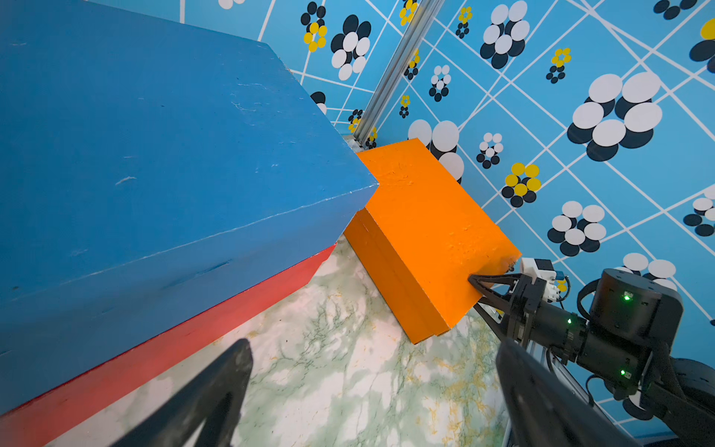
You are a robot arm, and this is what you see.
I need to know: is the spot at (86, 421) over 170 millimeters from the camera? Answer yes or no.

yes

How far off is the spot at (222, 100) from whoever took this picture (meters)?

0.230 meters

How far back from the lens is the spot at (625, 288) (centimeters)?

28.3 centimeters

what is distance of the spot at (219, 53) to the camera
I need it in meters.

0.272 meters

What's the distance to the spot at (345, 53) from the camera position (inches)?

23.6 inches

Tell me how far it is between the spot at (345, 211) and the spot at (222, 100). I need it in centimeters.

15.2 centimeters

